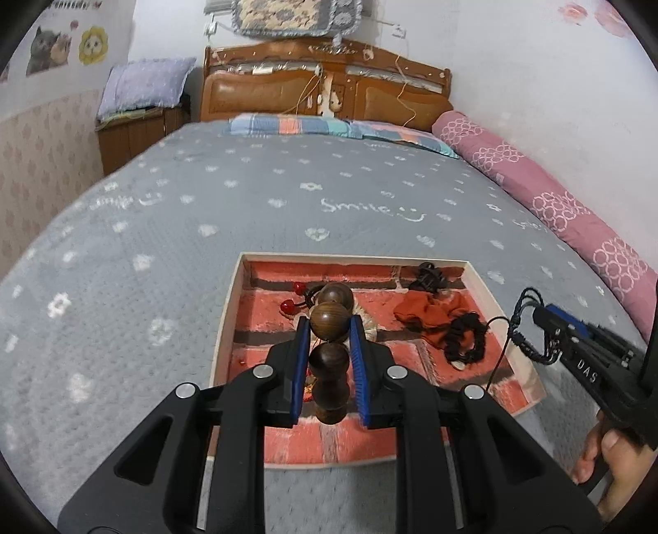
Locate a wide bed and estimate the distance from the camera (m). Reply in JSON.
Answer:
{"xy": [247, 213], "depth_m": 0.461}

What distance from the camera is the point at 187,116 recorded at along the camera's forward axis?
4.351 feet

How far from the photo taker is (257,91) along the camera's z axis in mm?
1310

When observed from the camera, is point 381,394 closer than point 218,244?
Yes

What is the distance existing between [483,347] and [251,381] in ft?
0.91

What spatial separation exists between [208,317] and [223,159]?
2.099ft

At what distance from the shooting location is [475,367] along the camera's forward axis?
9.56 inches

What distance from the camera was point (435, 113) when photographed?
1.47m

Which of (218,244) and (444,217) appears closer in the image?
(218,244)

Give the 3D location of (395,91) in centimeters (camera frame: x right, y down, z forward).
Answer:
(46.4, -118.1, 143.5)

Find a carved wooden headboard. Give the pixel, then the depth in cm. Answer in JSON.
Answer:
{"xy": [329, 90], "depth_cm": 139.1}

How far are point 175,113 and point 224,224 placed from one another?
4.575ft

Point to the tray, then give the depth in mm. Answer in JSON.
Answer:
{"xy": [476, 279], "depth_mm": 332}

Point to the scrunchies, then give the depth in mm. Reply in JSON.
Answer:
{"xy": [444, 325], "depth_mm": 237}

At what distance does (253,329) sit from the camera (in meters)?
0.26

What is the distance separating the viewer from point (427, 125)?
1.51m

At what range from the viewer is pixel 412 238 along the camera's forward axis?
458mm

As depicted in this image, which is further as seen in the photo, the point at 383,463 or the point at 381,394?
the point at 383,463

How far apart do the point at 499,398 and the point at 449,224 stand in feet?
1.39

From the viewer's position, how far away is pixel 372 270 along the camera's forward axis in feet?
1.12

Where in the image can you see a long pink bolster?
(547,206)

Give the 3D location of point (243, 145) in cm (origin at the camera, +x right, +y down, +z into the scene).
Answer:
(-33.8, -46.3, 89.5)
